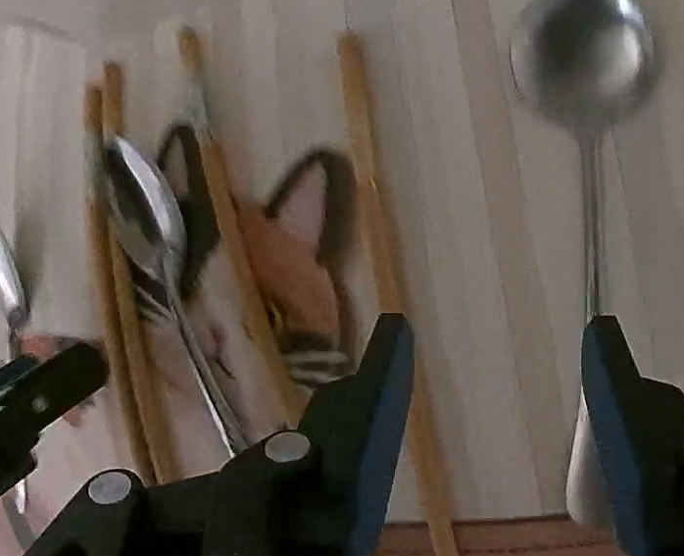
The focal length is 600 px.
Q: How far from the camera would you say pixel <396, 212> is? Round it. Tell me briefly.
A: 19 centimeters.
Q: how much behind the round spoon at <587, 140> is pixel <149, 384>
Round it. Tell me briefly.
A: Just about 8 centimeters.
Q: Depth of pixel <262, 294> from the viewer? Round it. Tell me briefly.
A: Around 21 centimeters.
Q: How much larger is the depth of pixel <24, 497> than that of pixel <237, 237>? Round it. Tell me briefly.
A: Roughly 9 centimeters.
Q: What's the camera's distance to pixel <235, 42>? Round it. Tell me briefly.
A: 21 centimeters or so.
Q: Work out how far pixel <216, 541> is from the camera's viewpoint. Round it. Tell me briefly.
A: Somewhere near 7 centimeters.
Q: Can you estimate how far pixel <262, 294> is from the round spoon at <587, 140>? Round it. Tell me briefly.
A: I'd say 12 centimeters.
